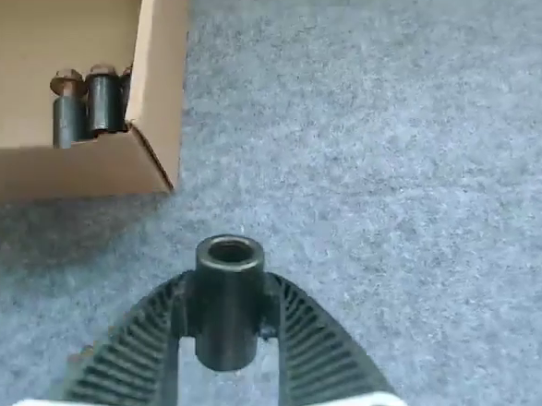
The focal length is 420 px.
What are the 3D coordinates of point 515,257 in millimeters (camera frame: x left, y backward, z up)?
(-118, -206, -27)

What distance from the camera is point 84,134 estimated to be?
0.227 meters

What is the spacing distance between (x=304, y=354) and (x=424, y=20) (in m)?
0.247

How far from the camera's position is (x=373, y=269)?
0.207 m

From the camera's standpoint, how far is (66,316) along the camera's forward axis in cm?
20.7

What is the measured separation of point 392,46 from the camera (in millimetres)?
261

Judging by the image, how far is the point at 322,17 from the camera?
273mm

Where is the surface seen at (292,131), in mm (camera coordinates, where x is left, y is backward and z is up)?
(-12, -240, 41)

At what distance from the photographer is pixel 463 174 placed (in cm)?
22.5

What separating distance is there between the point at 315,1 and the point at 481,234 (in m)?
0.181

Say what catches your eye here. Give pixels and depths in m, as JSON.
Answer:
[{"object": "black sleeve", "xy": [227, 300], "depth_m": 0.110}]

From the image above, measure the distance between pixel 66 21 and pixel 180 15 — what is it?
0.306 ft

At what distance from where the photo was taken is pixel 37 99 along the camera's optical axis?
0.259 meters

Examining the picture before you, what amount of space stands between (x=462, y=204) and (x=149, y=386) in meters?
0.186

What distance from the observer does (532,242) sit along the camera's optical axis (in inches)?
8.21

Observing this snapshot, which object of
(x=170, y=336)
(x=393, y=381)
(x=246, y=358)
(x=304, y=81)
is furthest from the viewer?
(x=304, y=81)

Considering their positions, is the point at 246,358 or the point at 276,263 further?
the point at 276,263
